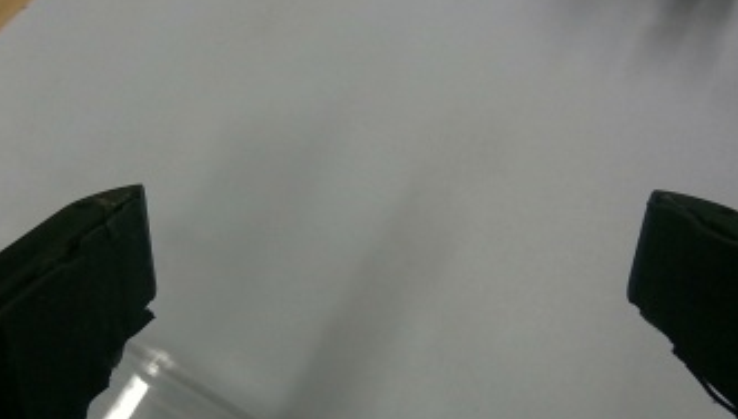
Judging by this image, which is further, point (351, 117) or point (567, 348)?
point (351, 117)

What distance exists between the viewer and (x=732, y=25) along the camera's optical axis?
0.313m

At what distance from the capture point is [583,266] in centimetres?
25.0

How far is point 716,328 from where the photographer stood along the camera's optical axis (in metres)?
0.076

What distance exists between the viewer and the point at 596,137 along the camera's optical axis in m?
0.278

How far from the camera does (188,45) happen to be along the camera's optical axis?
0.955ft

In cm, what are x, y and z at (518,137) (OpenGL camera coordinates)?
(8.4, 4.1, -27.6)

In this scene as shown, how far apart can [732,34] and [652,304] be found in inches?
12.32

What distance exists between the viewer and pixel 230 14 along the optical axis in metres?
0.301

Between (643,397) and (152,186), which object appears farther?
(152,186)

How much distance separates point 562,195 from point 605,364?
8.6 cm

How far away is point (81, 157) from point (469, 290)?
22.2 cm

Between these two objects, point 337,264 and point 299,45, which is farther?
point 299,45

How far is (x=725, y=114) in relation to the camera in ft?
0.943

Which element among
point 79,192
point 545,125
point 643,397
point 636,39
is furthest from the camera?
point 636,39

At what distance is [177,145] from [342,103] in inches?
3.82

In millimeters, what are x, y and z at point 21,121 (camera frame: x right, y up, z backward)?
(-202, 51, -266)

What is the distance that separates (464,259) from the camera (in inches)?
9.79

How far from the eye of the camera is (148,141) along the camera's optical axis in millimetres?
265

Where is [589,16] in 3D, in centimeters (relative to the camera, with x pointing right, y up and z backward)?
(14.1, 12.4, -31.0)

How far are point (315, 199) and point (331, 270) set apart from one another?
0.040 m

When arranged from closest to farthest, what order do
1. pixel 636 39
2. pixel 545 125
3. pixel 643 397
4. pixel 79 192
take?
pixel 643 397, pixel 79 192, pixel 545 125, pixel 636 39

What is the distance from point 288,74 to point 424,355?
176mm
